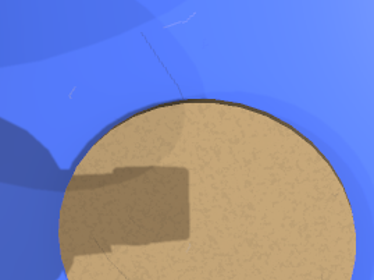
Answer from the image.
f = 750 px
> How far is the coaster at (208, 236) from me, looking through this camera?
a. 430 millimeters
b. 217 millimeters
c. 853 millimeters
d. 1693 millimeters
b.
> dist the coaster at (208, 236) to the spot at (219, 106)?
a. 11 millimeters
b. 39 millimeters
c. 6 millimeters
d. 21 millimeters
b.
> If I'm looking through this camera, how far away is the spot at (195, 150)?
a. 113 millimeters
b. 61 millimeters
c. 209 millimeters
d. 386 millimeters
c.
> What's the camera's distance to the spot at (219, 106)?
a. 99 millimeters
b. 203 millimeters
b.
